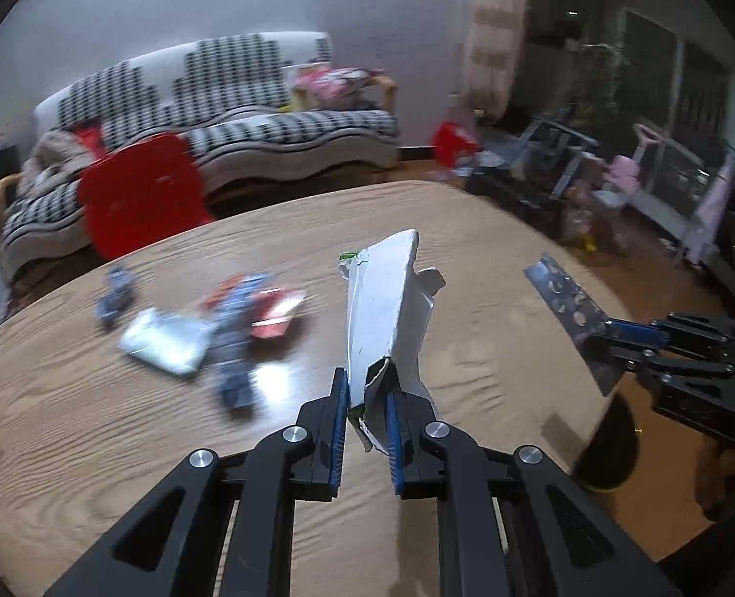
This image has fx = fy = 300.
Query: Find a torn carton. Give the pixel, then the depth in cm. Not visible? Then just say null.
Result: (385,315), 12cm
